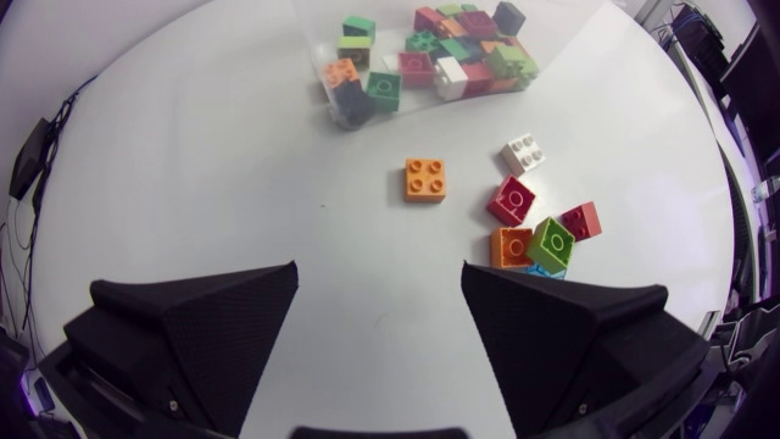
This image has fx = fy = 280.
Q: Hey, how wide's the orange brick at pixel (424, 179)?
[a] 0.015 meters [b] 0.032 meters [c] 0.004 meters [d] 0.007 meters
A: b
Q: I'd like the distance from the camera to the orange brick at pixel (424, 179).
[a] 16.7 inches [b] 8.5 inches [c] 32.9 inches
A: b
